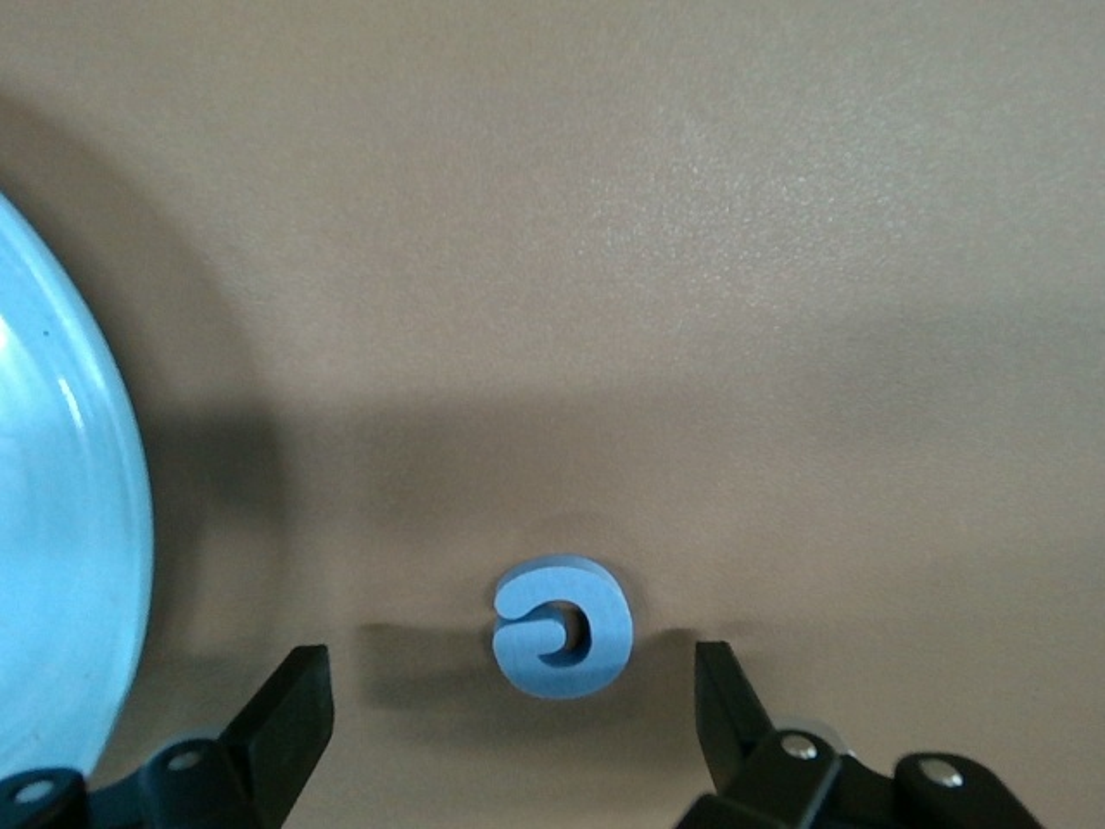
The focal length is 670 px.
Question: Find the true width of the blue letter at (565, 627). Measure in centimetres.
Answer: 3.1 centimetres

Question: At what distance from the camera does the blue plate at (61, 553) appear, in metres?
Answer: 0.147 metres

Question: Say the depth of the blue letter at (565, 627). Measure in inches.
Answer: 5.9 inches

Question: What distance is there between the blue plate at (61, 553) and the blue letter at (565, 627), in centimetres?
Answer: 11.3 centimetres

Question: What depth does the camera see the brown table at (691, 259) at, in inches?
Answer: 5.7 inches

